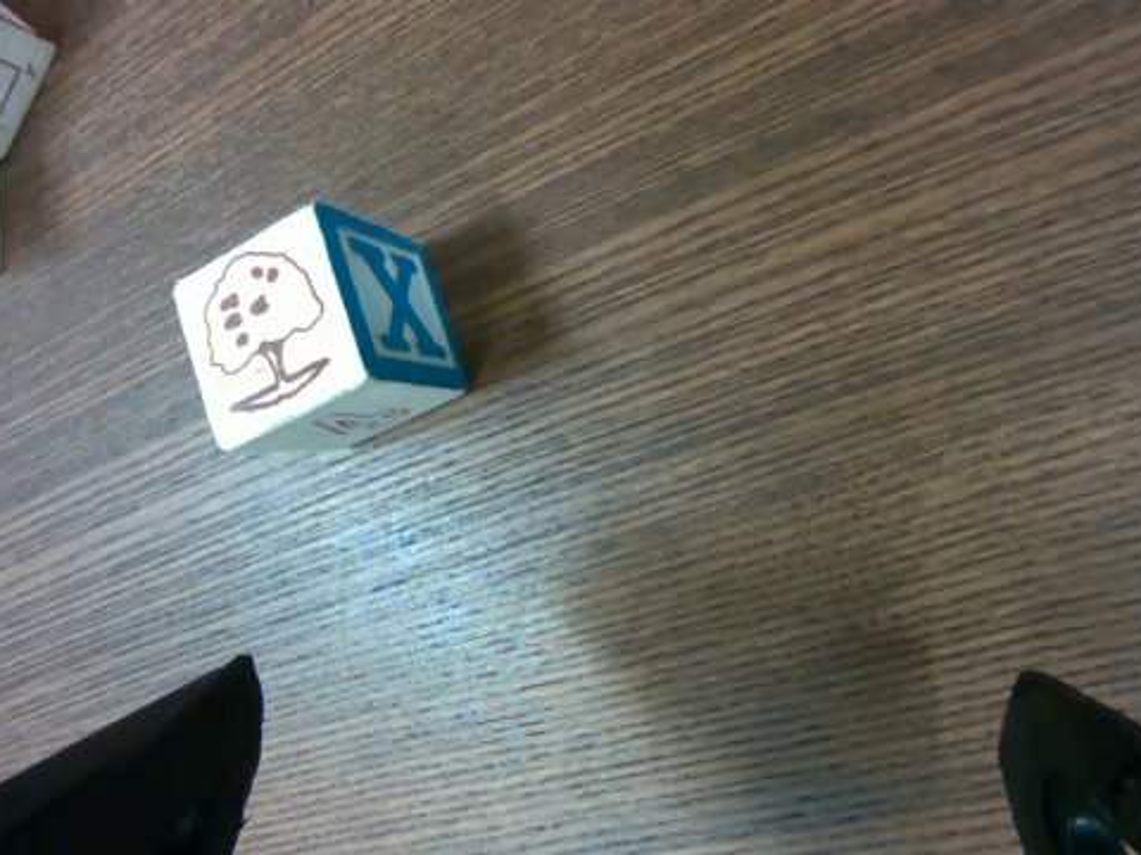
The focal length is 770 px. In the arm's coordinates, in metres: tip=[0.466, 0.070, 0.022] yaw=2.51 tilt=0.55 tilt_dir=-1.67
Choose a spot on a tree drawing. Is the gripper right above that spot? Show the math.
Tree drawing: pixel (262, 305)
Where the gripper would land: (693, 644)
Offset right in the picture ≈ -0.060 m
Offset up in the picture ≈ 0.054 m
Picture right, in the arm's axes = (cos(yaw), sin(yaw)) = (cos(2.51), sin(2.51)) = (-0.807, 0.590)
Picture up, in the arm's axes = (-sin(yaw), cos(yaw)) = (-0.590, -0.807)
Move = offset right · picture right + offset up · picture up = -0.060 · (-0.807, 0.590) + 0.054 · (-0.590, -0.807) = (0.017, -0.079) m
Target = tip + move = (0.466, 0.070) + (0.017, -0.079) = (0.483, -0.009) m
Distance to move = √(0.017² + (-0.079)²) = 0.081 m
Lined up (within 0.02 m)? 0.081 ≥ 0.02, so no
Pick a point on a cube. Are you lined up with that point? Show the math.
Cube: pixel (314, 321)
Where the gripper would land: (693, 644)
Offset right in the picture ≈ -0.051 m
Offset up in the picture ≈ 0.051 m
Picture right, in the arm's axes = (cos(yaw), sin(yaw)) = (cos(2.51), sin(2.51)) = (-0.807, 0.590)
Picture up, in the arm's axes = (-sin(yaw), cos(yaw)) = (-0.590, -0.807)
Move = offset right · picture right + offset up · picture up = -0.051 · (-0.807, 0.590) + 0.051 · (-0.590, -0.807) = (0.011, -0.071) m
Target = tip + move = (0.466, 0.070) + (0.011, -0.071) = (0.477, -0.001) m
Distance to move = √(0.011² + (-0.071)²) = 0.072 m
Lined up (within 0.02 m)? 0.072 ≥ 0.02, so no
